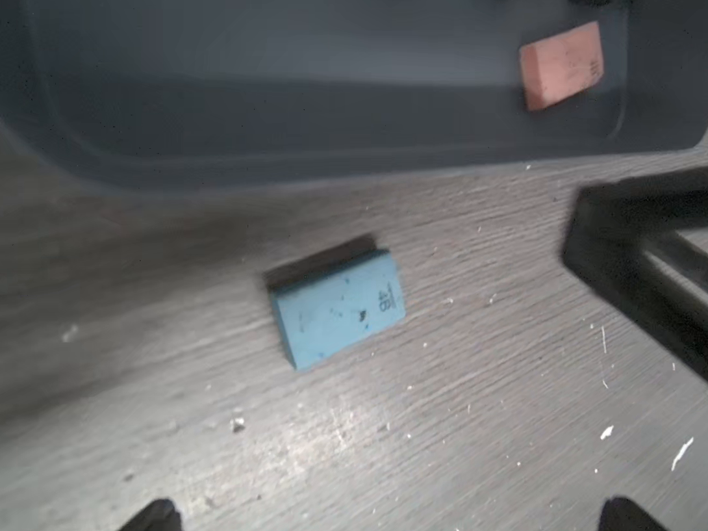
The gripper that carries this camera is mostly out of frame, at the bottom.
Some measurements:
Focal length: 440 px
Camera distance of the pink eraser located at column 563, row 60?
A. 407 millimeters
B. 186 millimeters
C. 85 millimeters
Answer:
B
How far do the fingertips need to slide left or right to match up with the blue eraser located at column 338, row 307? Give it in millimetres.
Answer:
Left 14 millimeters.
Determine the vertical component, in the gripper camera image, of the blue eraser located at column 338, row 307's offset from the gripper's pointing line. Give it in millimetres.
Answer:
Up 16 millimeters.
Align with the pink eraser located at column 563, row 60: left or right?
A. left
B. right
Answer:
B
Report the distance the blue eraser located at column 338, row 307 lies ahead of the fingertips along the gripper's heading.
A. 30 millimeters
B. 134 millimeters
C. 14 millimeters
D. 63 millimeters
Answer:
D
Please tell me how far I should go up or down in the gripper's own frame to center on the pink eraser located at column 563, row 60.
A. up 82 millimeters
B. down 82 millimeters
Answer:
A
